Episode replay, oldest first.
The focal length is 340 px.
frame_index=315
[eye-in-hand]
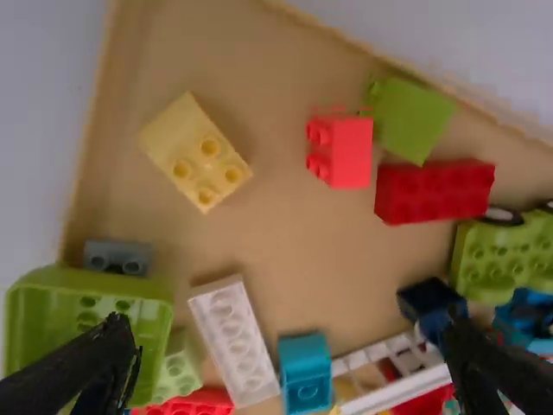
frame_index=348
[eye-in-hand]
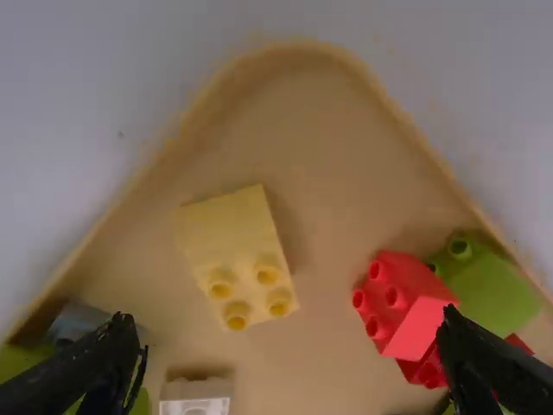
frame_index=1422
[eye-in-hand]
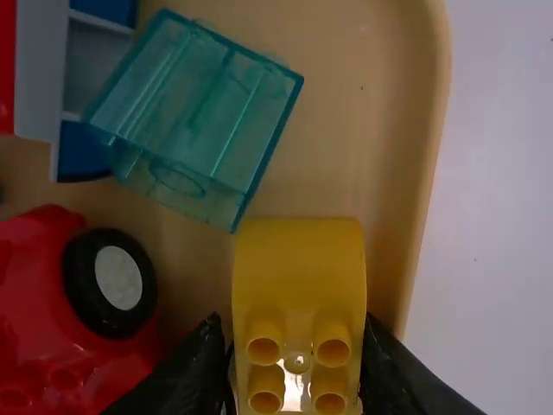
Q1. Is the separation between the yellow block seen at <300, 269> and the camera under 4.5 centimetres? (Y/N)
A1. N

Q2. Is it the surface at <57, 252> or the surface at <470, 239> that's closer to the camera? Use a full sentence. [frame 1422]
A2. Of the surface at <470, 239> and the surface at <57, 252>, the one nearer the lens is the surface at <57, 252>.

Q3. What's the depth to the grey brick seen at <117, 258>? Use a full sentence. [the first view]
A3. Looking through the camera, the grey brick seen at <117, 258> is about 16.8 centimetres away.

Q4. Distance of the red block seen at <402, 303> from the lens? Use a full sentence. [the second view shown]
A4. Looking through the camera, the red block seen at <402, 303> is about 12.5 centimetres away.

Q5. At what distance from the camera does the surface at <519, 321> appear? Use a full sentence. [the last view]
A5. The distance from the camera to the surface at <519, 321> is 10.5 centimetres.

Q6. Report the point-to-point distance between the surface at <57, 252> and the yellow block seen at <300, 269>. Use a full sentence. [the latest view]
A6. The Euclidean distance from the surface at <57, 252> to the yellow block seen at <300, 269> measures 5.6 centimetres.

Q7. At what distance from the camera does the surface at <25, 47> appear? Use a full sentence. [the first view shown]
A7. The surface at <25, 47> sits 14.3 centimetres from the camera.

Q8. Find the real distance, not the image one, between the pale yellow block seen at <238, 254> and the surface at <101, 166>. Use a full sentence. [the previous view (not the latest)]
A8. The distance separating the pale yellow block seen at <238, 254> and the surface at <101, 166> is roughly 5.6 centimetres.

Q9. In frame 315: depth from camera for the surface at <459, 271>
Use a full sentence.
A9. From the lens, the surface at <459, 271> is about 21.6 centimetres away.

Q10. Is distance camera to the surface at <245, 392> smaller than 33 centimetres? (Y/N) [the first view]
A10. Y

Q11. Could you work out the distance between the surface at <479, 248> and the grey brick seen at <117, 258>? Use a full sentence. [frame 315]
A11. The direct distance between the surface at <479, 248> and the grey brick seen at <117, 258> works out to 21.2 centimetres.

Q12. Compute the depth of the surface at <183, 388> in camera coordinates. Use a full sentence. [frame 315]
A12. Measured from the camera, the surface at <183, 388> is 19.5 centimetres away.

